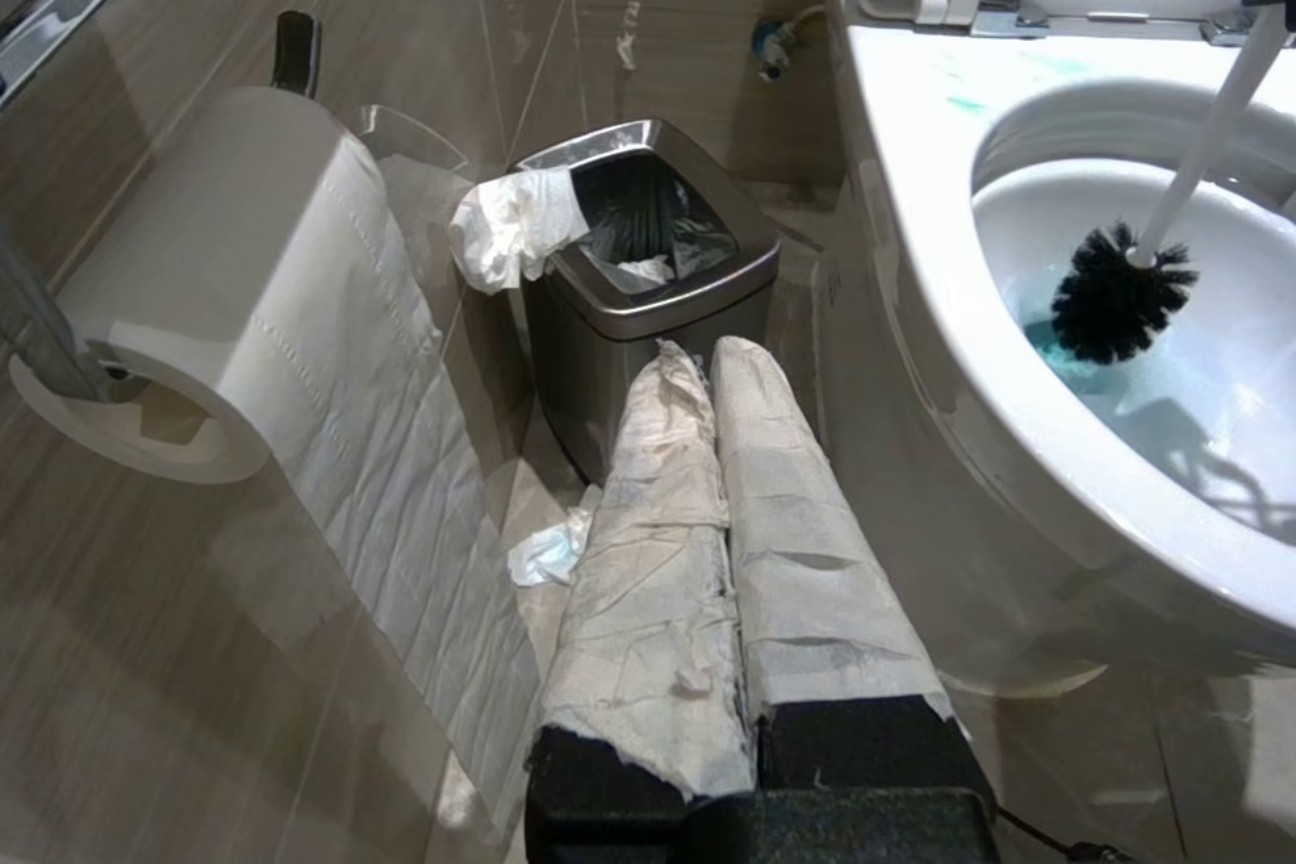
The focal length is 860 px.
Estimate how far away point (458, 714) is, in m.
0.443
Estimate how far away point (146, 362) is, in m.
0.204
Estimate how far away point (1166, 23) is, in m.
0.622
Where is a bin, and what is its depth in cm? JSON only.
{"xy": [602, 318], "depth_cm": 65.2}
